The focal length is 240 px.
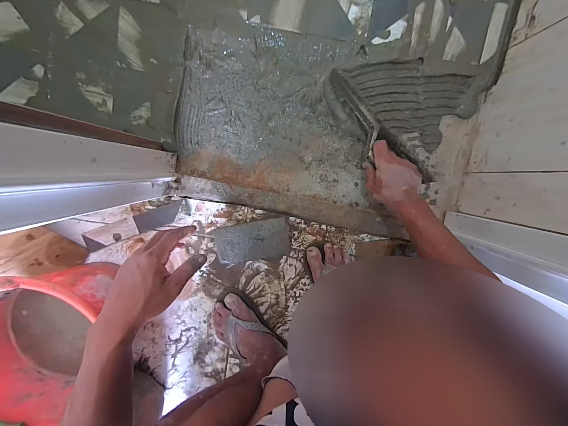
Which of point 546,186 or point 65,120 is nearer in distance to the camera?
point 65,120

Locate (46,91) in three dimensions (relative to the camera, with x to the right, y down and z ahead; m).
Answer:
(-0.490, -0.251, 0.500)

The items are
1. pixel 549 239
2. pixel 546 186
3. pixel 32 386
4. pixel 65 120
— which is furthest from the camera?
pixel 32 386

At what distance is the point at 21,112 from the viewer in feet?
0.784

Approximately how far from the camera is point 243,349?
0.558 meters

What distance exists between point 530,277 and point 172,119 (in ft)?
2.300

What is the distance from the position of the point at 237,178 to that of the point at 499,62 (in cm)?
60.8

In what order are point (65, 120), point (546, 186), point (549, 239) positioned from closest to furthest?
point (65, 120), point (549, 239), point (546, 186)

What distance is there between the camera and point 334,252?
0.556 metres

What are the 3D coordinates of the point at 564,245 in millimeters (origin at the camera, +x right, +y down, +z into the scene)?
(383, 44, 332)

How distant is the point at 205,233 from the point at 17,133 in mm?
377

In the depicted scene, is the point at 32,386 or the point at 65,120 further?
the point at 32,386

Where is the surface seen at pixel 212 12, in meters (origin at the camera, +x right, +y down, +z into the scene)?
(-0.145, -0.405, 0.489)

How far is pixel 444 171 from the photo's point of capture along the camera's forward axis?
0.562m

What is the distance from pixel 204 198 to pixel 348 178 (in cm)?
32.8

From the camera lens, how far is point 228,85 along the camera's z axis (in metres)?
0.518

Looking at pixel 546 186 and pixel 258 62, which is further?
pixel 258 62

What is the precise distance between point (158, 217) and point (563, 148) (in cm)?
75.0

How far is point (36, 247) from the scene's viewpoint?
0.506m

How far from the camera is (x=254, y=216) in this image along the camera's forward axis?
0.562m

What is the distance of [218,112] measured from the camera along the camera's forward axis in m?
0.526

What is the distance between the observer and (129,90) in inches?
19.75

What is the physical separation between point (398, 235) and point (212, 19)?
1.990ft
